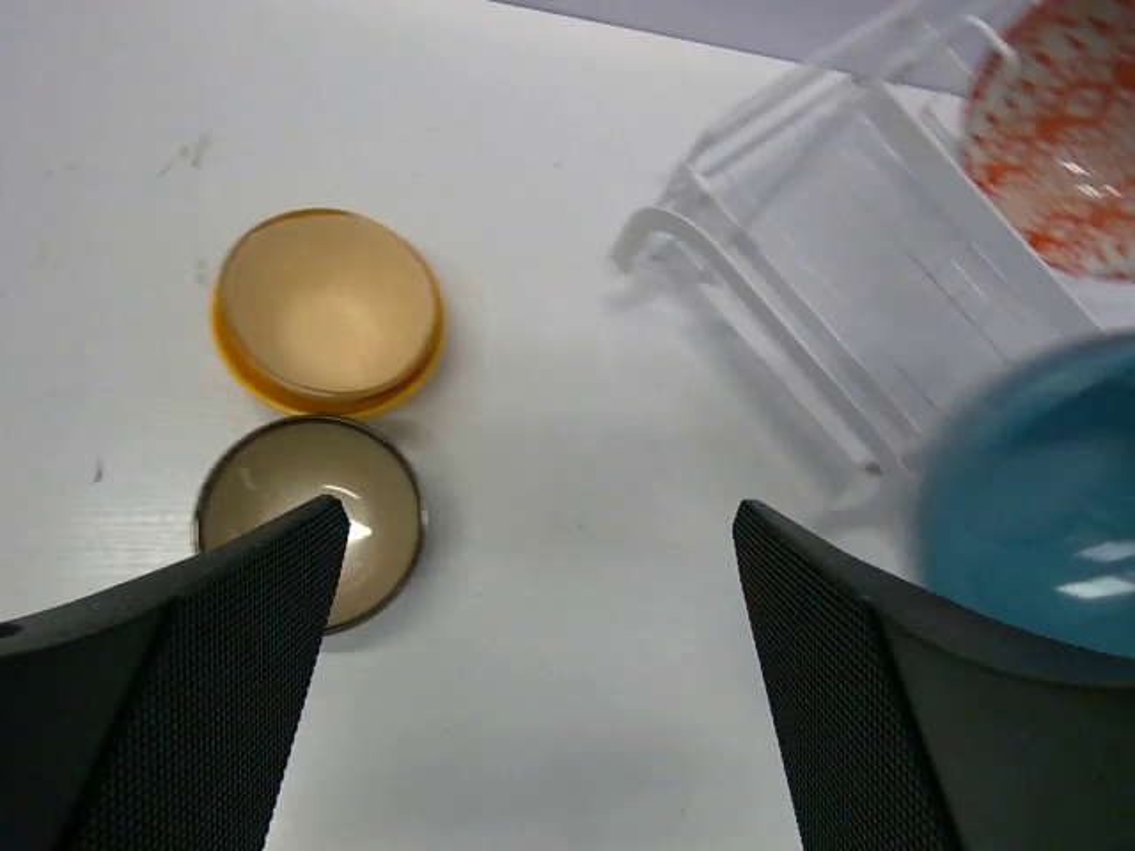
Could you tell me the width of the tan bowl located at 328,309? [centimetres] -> Around 11.5 centimetres, I'd say.
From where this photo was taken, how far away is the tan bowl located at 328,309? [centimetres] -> 41.9 centimetres or so.
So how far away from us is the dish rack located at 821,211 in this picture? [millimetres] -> The depth is 538 millimetres.
